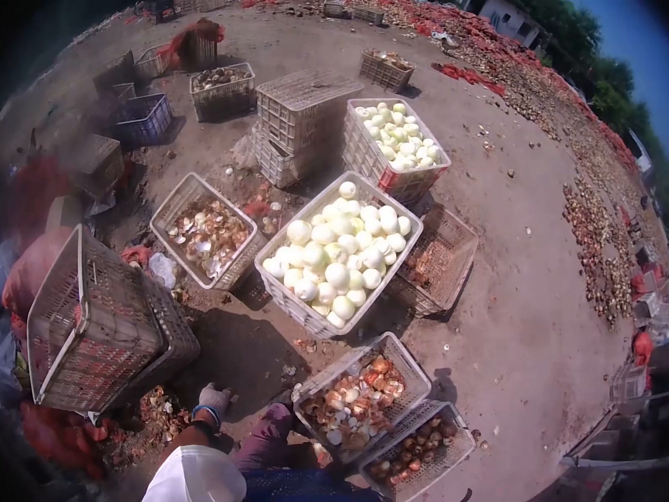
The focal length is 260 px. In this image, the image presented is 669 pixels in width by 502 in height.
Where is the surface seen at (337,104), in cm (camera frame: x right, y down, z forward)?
(0.8, -75.1, 116.8)

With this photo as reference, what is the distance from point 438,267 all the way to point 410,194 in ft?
1.78

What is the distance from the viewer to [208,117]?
1.59 m

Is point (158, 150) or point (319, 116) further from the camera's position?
point (158, 150)

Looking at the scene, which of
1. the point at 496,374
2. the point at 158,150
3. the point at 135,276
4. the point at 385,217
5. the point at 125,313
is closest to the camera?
the point at 125,313

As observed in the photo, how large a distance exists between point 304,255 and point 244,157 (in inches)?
43.16

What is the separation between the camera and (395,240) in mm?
856

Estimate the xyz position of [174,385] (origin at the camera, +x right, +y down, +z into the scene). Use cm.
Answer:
(-85.2, 69.4, 102.0)

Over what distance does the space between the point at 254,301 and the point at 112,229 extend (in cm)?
109.6

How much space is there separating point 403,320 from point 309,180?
3.218 ft

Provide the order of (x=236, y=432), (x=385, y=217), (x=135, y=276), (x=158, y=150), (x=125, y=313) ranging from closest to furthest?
(x=125, y=313) < (x=135, y=276) < (x=385, y=217) < (x=236, y=432) < (x=158, y=150)

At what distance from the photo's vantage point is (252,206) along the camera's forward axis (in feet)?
4.66

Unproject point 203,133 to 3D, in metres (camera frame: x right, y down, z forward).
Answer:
(-0.982, -0.873, 1.592)

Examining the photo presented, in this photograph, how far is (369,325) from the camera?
124.8cm

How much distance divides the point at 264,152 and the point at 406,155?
77.3 cm

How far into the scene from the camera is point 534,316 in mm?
1518

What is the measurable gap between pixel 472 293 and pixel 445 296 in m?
0.40

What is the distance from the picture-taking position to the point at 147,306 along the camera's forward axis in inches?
23.61

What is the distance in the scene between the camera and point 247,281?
1226 millimetres

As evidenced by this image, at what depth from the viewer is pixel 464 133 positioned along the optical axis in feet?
7.58

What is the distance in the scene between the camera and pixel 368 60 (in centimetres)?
220.1

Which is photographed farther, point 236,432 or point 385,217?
point 236,432
